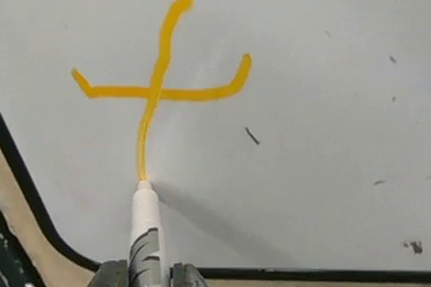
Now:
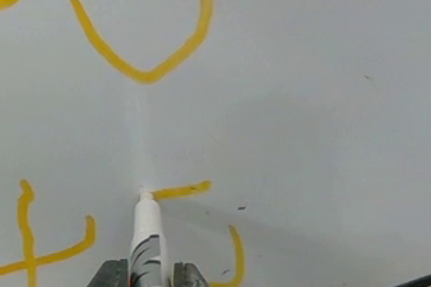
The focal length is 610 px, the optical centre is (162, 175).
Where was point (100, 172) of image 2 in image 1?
out of view
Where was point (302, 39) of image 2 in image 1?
out of view
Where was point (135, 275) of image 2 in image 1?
on the gripper
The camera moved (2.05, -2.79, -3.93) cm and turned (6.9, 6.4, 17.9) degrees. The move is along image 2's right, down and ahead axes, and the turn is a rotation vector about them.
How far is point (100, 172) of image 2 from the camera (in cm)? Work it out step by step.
Match in image 1: out of view, so can't triangulate
Depth ≈ 18.9 cm
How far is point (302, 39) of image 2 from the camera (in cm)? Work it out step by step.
Match in image 1: out of view, so can't triangulate
Depth ≈ 17.0 cm
